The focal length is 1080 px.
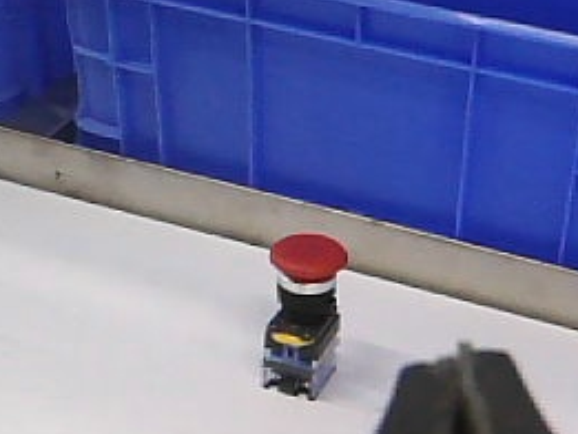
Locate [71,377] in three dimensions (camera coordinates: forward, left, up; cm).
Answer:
(57.0, 10.5, -7.9)

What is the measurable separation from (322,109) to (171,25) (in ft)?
0.335

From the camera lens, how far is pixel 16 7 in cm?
74.3

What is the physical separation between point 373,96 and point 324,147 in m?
0.053

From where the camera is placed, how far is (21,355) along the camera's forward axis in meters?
0.584

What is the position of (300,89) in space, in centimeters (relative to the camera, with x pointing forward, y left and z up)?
(63.6, -0.6, 7.4)

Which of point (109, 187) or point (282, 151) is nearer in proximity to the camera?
point (282, 151)

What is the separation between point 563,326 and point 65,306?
10.93 inches

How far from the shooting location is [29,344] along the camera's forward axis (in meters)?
0.594

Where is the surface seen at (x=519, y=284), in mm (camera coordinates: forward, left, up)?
(620, -133, -40)

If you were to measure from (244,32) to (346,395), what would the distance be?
0.216 metres

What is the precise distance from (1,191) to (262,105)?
0.640 ft

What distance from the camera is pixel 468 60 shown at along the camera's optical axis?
57.3 centimetres

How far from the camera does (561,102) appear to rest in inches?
22.09

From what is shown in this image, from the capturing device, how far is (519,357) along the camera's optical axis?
1.924 feet

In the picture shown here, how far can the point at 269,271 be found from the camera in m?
0.660

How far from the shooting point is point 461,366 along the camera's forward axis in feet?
0.355

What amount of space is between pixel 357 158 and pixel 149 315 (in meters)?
0.147

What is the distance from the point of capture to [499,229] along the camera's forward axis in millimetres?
626
